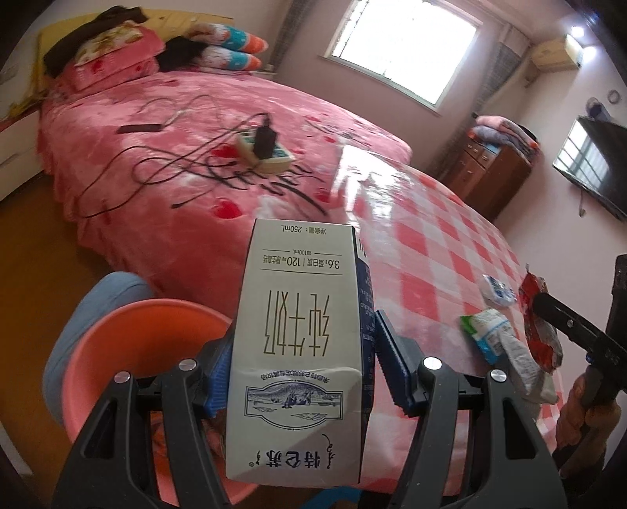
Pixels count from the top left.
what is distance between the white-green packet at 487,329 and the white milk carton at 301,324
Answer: Approximately 0.248 m
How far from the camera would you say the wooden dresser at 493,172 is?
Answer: Approximately 1.221 m
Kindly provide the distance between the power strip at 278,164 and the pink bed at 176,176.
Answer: Approximately 0.228 m
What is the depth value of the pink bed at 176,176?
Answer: Approximately 0.382 m
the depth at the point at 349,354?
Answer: Approximately 0.088 m
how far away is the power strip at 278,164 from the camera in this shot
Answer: Approximately 0.513 m
